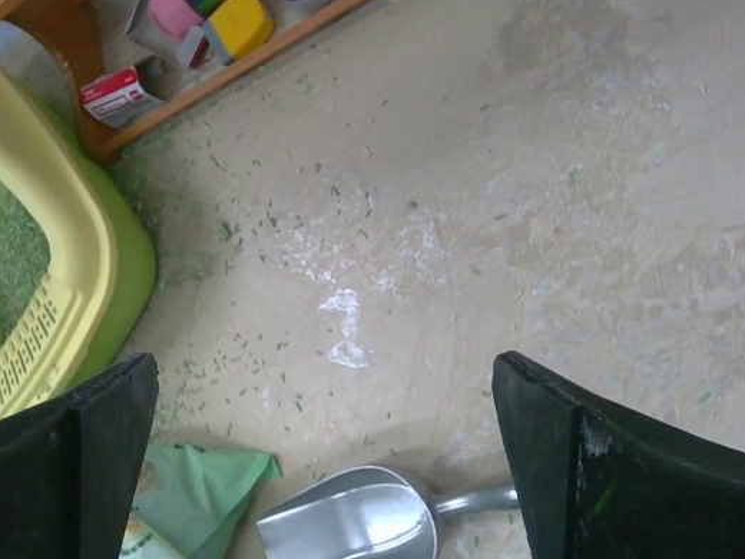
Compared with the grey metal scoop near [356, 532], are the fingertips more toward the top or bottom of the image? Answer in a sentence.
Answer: The fingertips are nearer the top of the image than the grey metal scoop near [356, 532].
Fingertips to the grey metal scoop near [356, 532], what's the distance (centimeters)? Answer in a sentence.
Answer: Distance from the claw tips to the grey metal scoop near [356, 532] is estimated at 29.4 cm.
